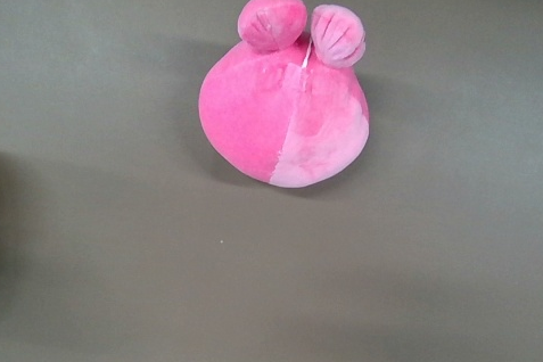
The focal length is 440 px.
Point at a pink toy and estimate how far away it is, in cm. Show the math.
Pixel: (285, 113)
Opposite edges: (210, 69), (368, 112)
Size in pixels = √((368 - 210)² + (112 - 69)²) = 164 px
True size ≈ 16.9 cm
Depth = focal length × true size / size in pixels = 440 × 16.9 / 164 = 45.3 cm
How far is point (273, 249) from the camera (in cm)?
59.1
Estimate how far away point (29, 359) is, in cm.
62.4
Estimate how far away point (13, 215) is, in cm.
57.7
